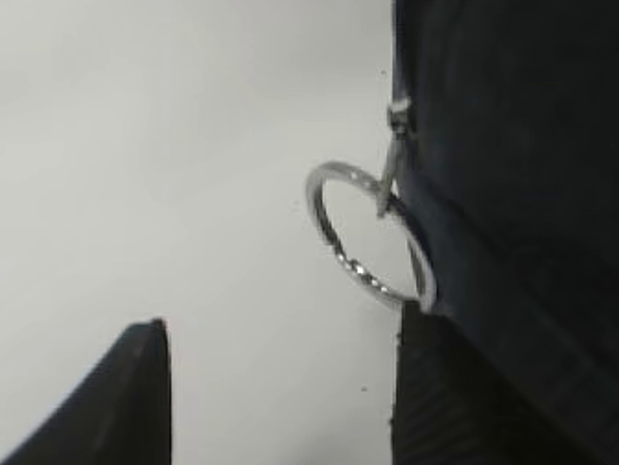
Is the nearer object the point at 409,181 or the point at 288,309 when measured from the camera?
the point at 409,181

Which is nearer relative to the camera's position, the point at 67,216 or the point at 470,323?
the point at 470,323

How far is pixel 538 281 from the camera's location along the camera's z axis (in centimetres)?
10.0

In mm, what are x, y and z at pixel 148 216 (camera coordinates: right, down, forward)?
(-42, -4, 235)

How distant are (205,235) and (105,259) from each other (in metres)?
0.026

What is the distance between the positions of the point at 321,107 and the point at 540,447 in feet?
0.580

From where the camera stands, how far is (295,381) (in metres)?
0.201

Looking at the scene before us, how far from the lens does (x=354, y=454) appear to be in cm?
18.9

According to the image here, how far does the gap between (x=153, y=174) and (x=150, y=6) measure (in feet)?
0.236

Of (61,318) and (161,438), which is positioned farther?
(61,318)

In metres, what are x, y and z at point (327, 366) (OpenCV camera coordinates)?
(0.004, 0.030, 0.203)

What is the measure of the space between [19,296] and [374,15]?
134mm

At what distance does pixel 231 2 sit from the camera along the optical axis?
0.286 metres

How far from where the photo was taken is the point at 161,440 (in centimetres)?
11.1

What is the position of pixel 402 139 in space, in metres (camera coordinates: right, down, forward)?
(0.012, -0.012, 0.115)

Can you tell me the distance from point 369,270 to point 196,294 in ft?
0.138

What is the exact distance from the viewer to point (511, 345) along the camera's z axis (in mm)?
114

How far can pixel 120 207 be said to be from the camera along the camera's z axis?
0.239m

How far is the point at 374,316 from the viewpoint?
0.683ft

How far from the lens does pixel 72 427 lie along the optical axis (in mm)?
90

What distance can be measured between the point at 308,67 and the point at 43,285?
99mm
